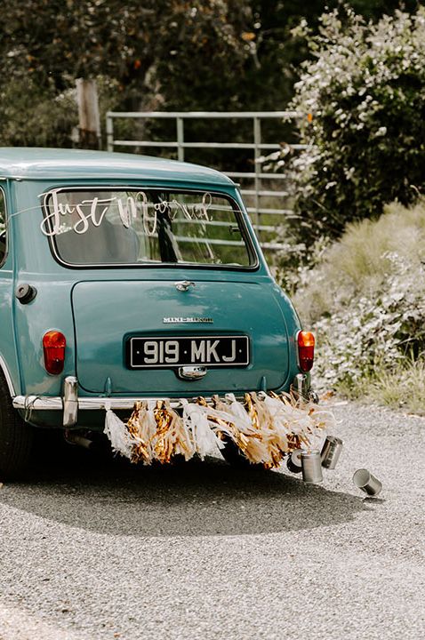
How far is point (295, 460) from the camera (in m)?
9.421
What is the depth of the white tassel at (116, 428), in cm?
878.7
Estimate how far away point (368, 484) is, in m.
9.068
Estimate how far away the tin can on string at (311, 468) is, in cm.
916.2
